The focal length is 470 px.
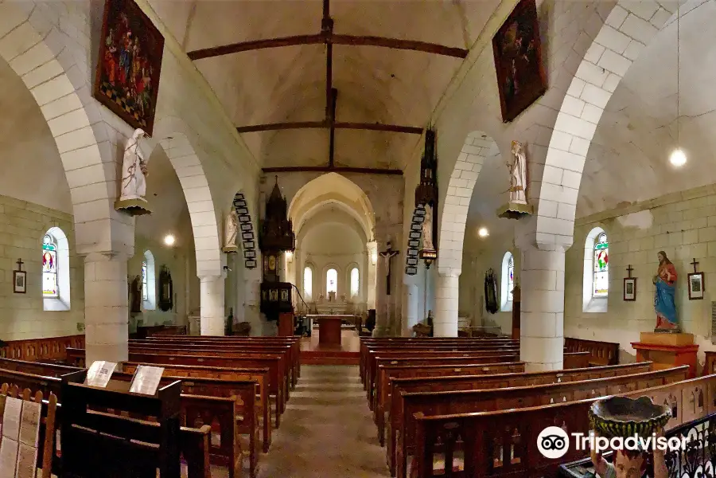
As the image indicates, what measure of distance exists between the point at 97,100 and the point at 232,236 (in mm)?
6164

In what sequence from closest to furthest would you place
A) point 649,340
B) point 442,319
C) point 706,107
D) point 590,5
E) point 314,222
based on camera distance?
point 590,5
point 706,107
point 649,340
point 442,319
point 314,222

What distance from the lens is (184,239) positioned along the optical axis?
17031 mm

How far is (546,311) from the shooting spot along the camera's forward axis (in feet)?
21.0

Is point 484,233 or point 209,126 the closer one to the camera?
point 209,126

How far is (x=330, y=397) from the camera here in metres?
7.97

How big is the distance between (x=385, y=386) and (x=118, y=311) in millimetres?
3856

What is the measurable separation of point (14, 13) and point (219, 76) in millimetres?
6096

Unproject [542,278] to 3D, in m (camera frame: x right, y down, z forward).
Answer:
(2.53, 0.54, 6.44)

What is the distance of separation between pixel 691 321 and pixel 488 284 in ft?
27.4

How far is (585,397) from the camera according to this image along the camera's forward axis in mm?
4727

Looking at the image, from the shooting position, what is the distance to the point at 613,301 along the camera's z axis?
1103 centimetres

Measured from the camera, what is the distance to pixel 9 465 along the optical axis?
299 cm

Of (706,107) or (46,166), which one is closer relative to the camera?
(706,107)

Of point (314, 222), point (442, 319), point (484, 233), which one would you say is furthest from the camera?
point (314, 222)

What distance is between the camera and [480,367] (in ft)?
20.0

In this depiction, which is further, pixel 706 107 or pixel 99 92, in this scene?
pixel 706 107

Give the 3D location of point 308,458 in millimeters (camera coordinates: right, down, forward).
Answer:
(-534, 2355, 5043)

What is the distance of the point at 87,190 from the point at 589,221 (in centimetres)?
1118

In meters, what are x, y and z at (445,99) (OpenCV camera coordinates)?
(2.10, -3.33, 11.21)

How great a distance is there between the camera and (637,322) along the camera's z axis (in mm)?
10156

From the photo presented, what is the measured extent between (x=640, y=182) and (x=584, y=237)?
2.52m

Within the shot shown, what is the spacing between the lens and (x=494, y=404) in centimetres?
427
